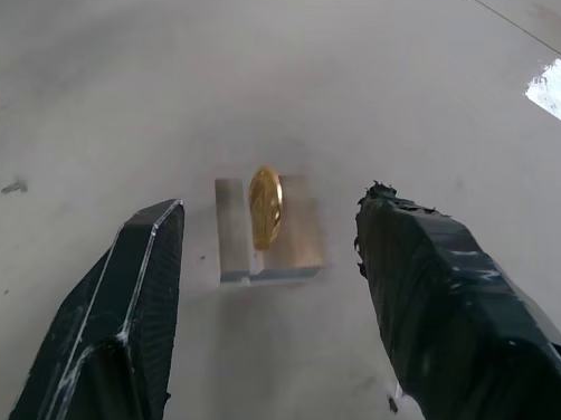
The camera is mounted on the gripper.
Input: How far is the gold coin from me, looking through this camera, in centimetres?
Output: 12.0 cm
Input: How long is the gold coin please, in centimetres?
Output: 2.3 cm
